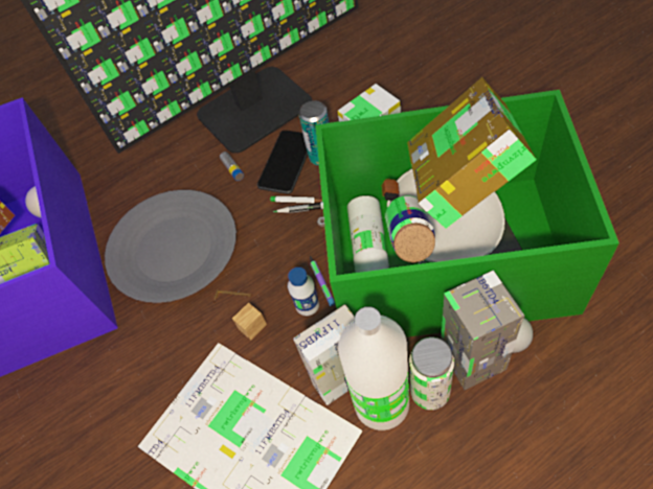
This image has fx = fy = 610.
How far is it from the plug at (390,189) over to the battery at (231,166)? 40.1 cm.
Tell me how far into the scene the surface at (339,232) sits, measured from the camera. 116.2 cm.
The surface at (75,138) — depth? 139.5 cm.
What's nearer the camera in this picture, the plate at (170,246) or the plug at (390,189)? The plug.
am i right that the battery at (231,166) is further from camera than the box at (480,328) Yes.
